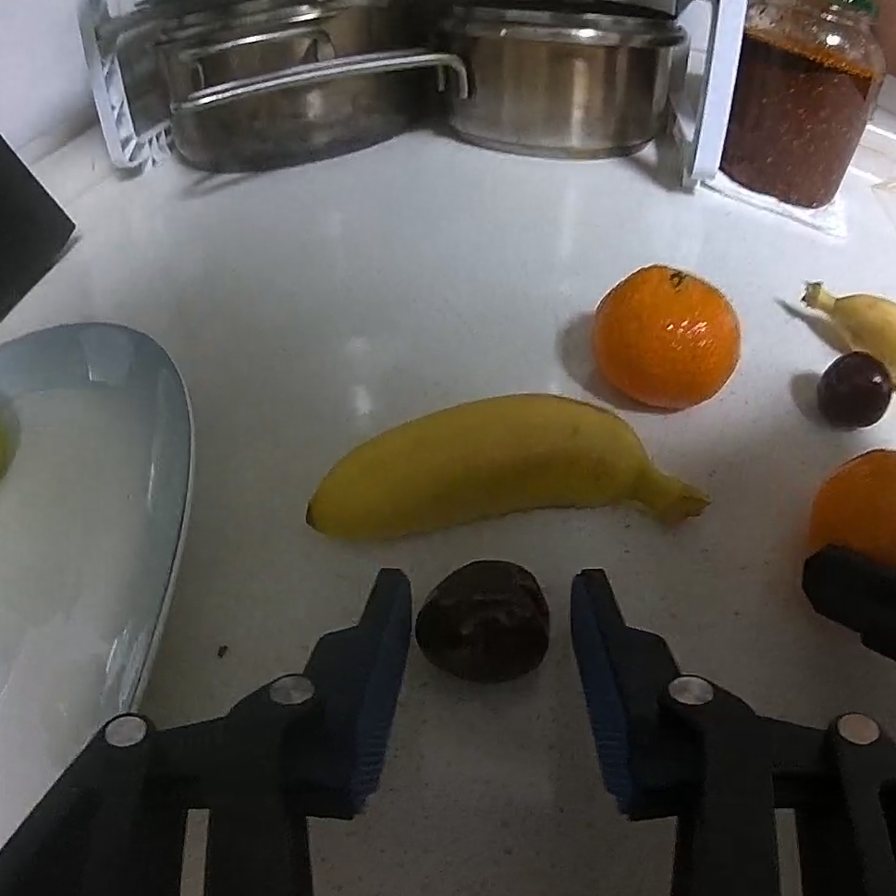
Input: Which way should the orange at x=668, y=340 slide to get farther from the centre of the photo, left or right?
a) left
b) right
Output: b
Input: With pixel rows counted downward from the top edge, which has the larger row number, the orange at x=668, y=340 or the dark wrinkled fruit at x=484, y=623?
a) the dark wrinkled fruit
b) the orange
Output: a
Input: To reach the orange at x=668, y=340 starting at the dark wrinkled fruit at x=484, y=623, which would be the wrong way to move in the image, left or right?
a) left
b) right
Output: a
